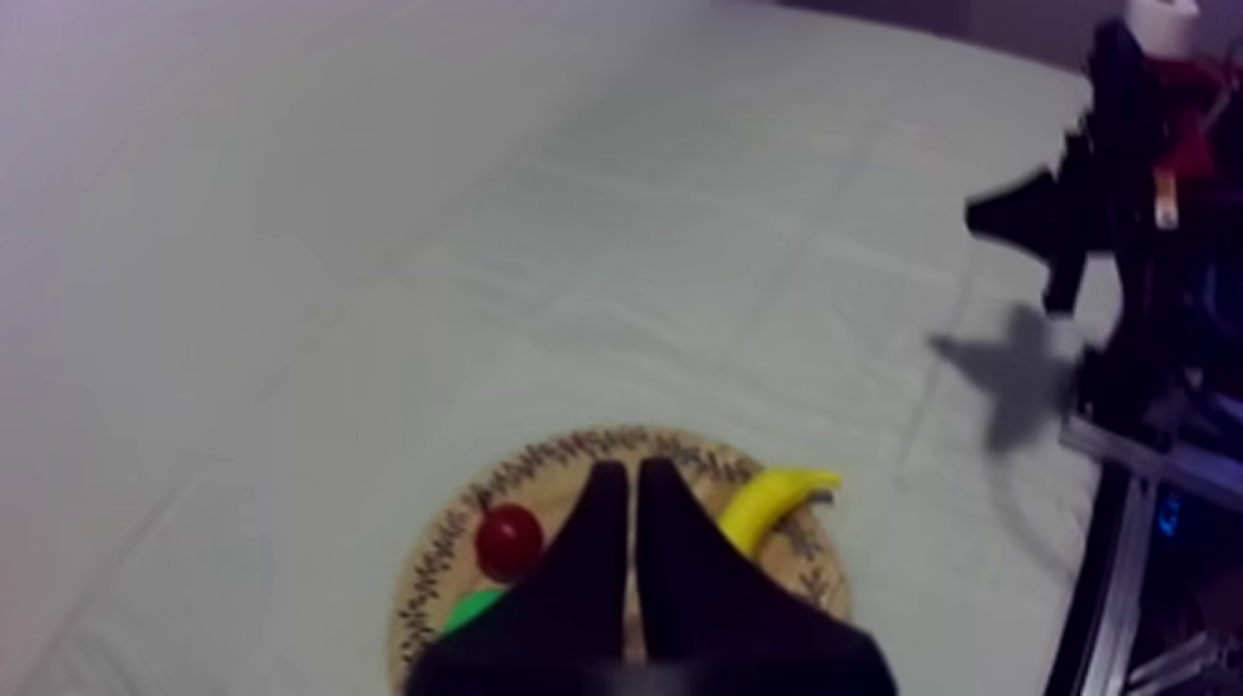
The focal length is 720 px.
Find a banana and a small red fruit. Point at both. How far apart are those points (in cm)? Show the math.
Banana: pixel (779, 489), depth ≈ 49.7 cm
Small red fruit: pixel (507, 535), depth ≈ 49.2 cm
Gap across the image ≈ 19.6 cm
Depth gap = 49.7 − 49.2 = 0.5 cm
Distance = √(gap across the image² + depth gap²) = √(19.6² + 0.5²) = 19.6 cm
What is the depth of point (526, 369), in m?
0.656
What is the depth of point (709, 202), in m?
0.780
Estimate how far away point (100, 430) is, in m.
0.519
